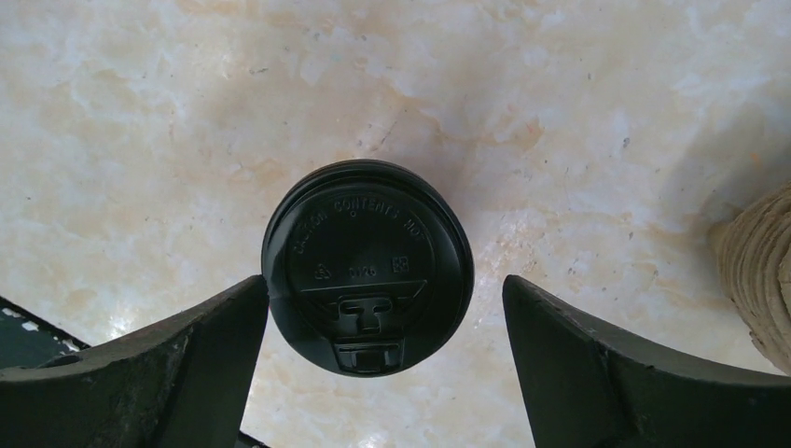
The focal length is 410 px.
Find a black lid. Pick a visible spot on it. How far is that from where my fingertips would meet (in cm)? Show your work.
Where the fingertips would meet: pixel (385, 282), depth: about 14.9 cm
Black lid: pixel (367, 256), depth: about 15.4 cm
Ahead = object depth - fingertip depth = 15.4 - 14.9 = 0.5 cm
Right of the fingertips: about -0.7 cm
Down from the fingertips: about -0.9 cm
Distance = sqrt(ahead^2 + right^2 + down^2) = sqrt(0.5^2 + (-0.7)^2 + (-0.9)^2) = 1.2 cm
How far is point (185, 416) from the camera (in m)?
0.09
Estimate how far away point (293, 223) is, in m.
0.15
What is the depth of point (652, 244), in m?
0.25
